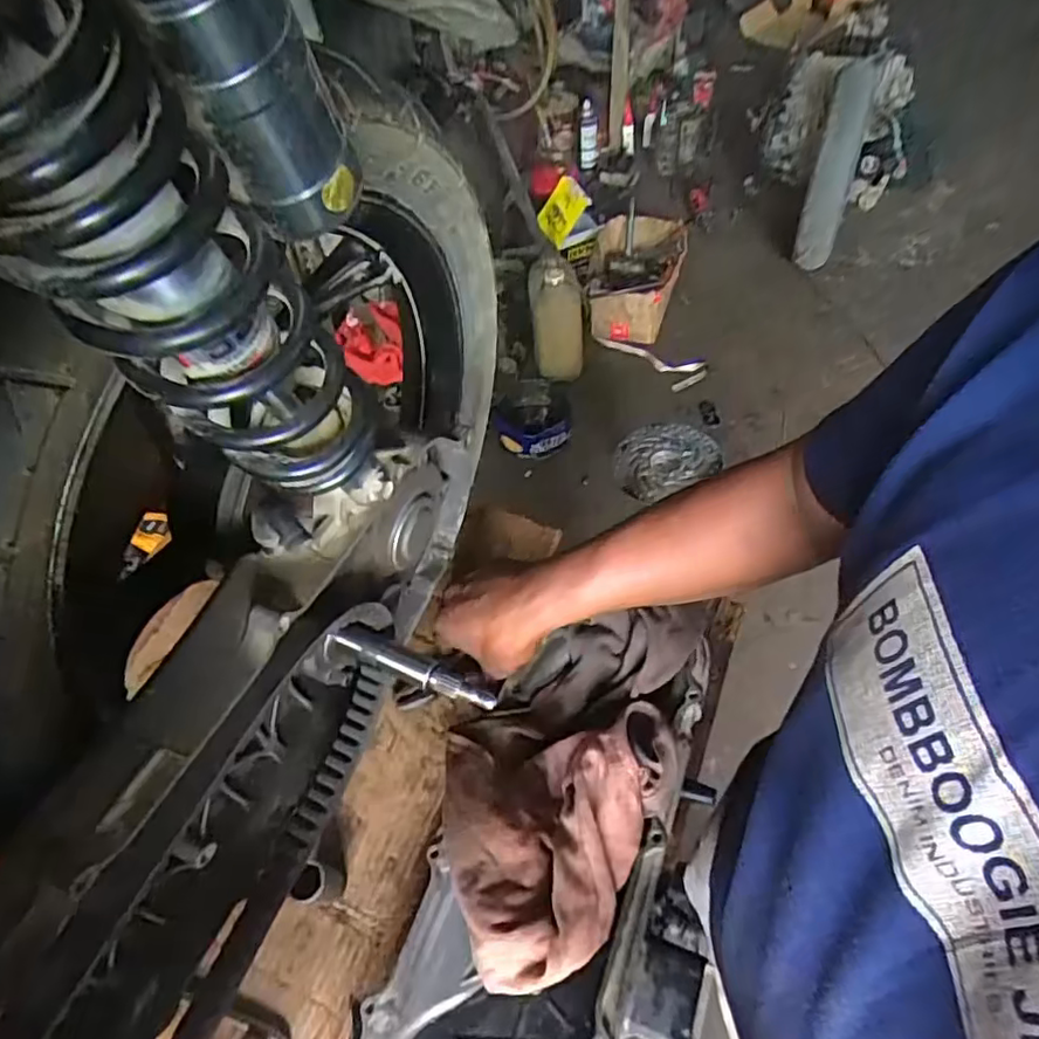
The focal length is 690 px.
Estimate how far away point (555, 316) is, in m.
1.734
